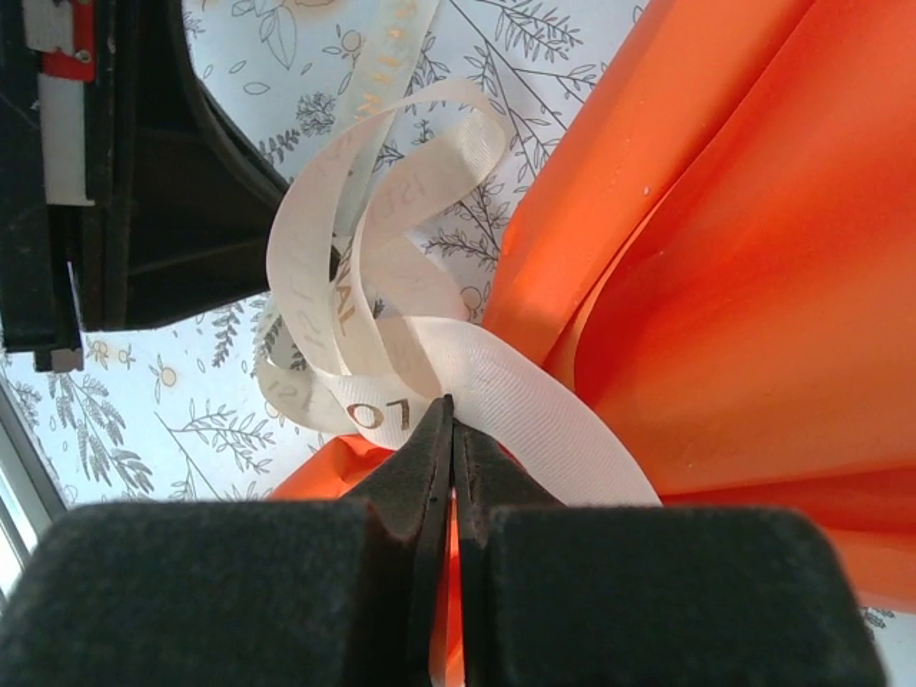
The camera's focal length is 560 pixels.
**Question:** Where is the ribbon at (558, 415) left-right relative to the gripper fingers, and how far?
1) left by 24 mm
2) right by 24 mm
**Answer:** 2

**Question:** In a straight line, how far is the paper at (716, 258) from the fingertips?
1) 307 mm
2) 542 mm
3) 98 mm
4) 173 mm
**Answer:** 3

